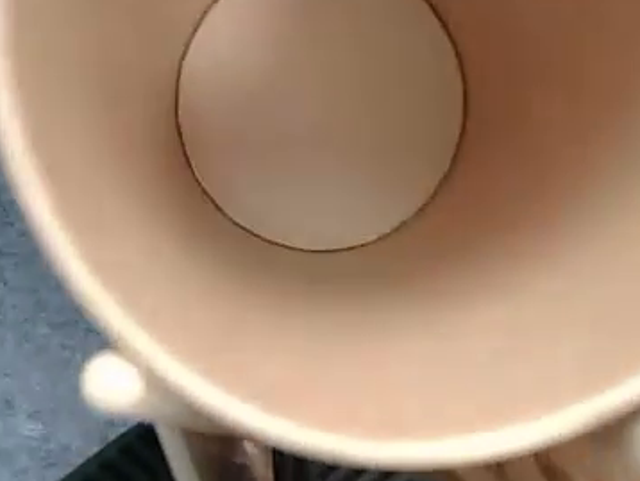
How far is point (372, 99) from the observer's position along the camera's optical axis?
20.1 cm

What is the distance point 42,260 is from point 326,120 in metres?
0.103

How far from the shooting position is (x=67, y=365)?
24.3 centimetres

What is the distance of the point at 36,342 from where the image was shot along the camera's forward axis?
243 mm

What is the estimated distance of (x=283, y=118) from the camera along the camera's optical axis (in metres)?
0.201

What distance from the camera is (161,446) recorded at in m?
0.113

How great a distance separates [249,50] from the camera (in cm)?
19.9

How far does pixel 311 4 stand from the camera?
19.8 cm

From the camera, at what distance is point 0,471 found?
24.4 cm

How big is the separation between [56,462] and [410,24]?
0.165 metres

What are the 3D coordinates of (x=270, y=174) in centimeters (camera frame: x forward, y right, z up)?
(20.2, -1.2, 1.6)

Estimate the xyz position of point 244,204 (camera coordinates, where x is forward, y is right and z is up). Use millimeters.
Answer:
(202, -19, 9)

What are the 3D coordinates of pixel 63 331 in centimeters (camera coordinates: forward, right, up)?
(24.3, -7.9, -2.8)

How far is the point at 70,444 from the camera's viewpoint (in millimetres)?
244
